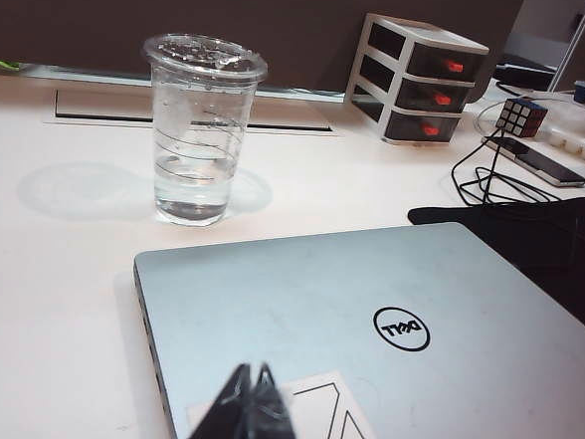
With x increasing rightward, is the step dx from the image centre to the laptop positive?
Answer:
yes
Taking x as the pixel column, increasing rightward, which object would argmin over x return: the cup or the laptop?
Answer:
the cup
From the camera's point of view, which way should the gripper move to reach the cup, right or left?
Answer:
left
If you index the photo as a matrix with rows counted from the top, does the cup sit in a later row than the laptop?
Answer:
no
